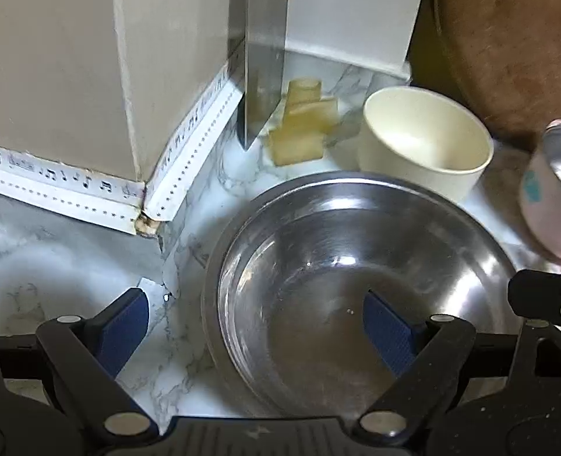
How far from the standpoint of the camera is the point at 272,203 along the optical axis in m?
0.262

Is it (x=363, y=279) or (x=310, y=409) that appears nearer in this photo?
(x=310, y=409)

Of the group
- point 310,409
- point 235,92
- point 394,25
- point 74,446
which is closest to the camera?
point 74,446

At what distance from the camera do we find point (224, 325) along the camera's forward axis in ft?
0.701

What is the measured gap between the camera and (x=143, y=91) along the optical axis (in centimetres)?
20.3

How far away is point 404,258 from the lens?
0.291 meters

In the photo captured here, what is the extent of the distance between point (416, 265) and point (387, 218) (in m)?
0.038

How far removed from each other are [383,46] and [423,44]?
0.047 m

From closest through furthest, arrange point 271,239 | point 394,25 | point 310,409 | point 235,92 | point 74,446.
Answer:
1. point 74,446
2. point 310,409
3. point 271,239
4. point 235,92
5. point 394,25

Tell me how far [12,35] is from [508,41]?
389 mm

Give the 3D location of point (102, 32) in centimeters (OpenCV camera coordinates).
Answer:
(-7.6, -8.3, 16.3)

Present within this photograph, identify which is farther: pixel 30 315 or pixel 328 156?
pixel 328 156

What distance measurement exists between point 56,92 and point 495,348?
0.217m

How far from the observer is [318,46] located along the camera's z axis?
394 millimetres

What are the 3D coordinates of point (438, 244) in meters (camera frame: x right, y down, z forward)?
(0.106, 0.012, 0.280)

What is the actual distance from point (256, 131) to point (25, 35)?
0.756 ft

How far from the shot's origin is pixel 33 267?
269mm

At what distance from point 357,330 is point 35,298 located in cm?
21.2

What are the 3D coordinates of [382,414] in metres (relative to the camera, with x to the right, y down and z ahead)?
(0.017, 0.030, 0.065)

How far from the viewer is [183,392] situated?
233 mm

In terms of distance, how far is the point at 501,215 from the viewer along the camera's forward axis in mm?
359

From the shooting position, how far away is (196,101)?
28.5 cm

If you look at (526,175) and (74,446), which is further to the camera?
(526,175)
